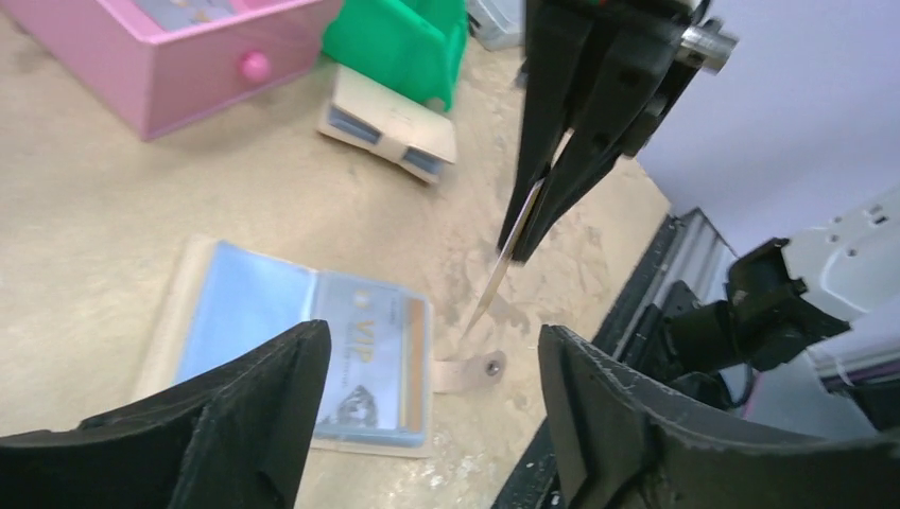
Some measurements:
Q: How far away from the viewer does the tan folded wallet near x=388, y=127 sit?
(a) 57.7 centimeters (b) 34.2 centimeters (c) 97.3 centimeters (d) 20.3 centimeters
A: b
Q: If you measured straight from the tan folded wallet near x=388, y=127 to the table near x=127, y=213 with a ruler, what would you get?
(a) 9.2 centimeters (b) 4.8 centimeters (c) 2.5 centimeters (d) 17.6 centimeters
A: d
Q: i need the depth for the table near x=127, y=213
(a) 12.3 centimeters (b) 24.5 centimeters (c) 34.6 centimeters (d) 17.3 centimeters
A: b
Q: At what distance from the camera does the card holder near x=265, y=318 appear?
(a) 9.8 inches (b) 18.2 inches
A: a
